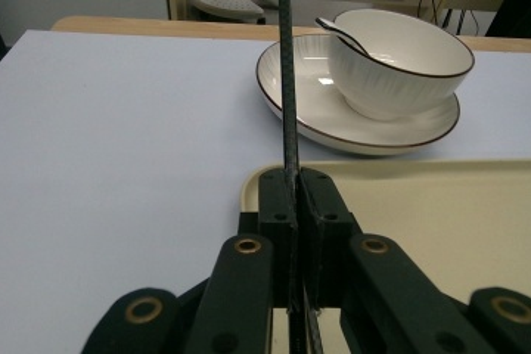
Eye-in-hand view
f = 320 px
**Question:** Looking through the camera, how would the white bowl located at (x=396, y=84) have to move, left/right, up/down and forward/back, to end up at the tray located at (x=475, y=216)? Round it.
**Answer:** Right 6 centimeters; down 9 centimeters; forward 0 centimeters.

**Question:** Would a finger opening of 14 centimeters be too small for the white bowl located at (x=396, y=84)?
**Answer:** Nope.

